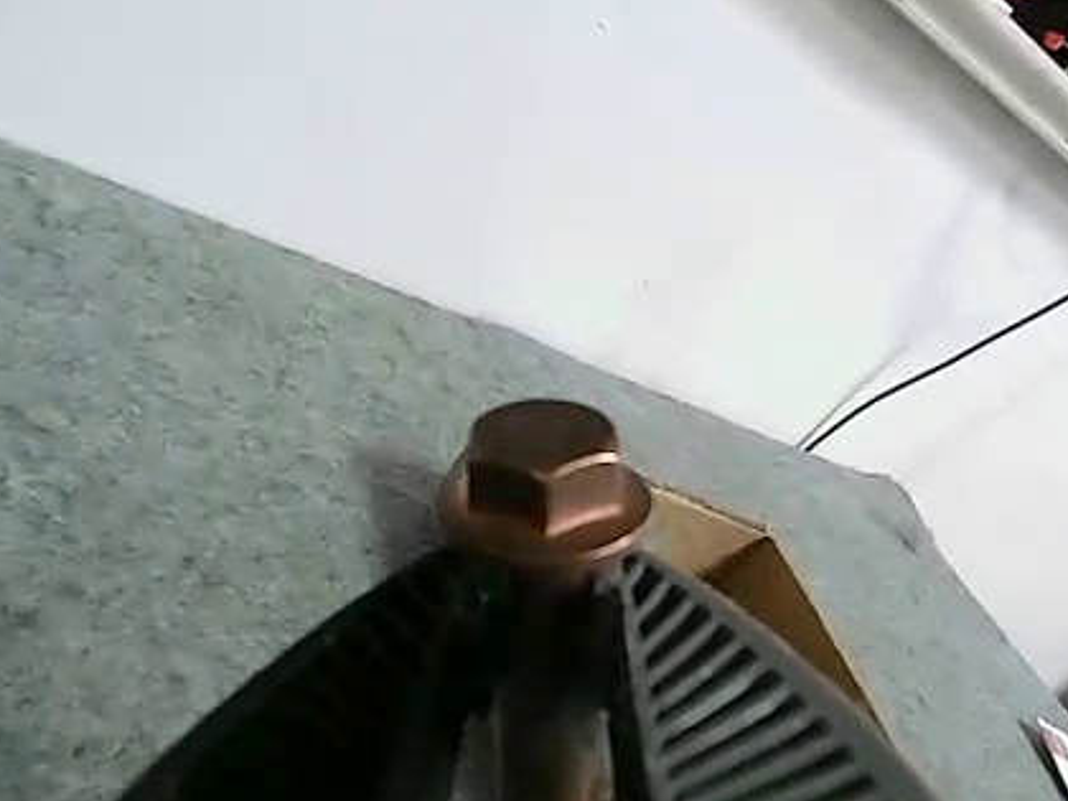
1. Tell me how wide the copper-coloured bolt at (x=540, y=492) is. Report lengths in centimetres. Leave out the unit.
2.1
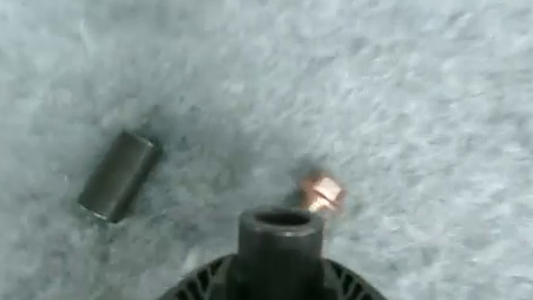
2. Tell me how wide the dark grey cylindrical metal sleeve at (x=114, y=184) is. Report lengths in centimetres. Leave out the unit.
1.8
